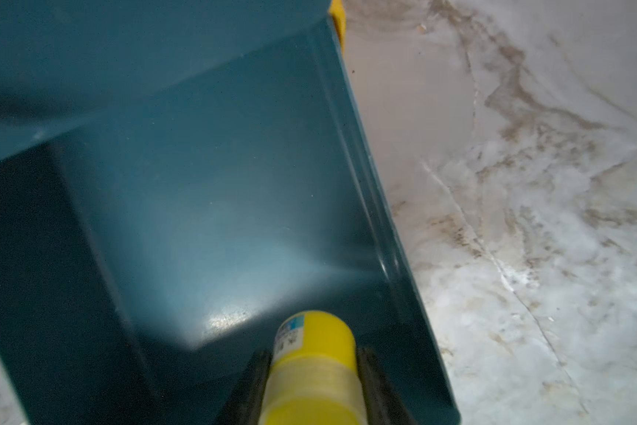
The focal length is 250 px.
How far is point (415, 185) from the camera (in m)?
0.145
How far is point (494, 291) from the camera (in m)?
0.145
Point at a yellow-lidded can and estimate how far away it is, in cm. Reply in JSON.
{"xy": [313, 408], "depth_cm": 7.2}
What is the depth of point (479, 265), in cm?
14.5
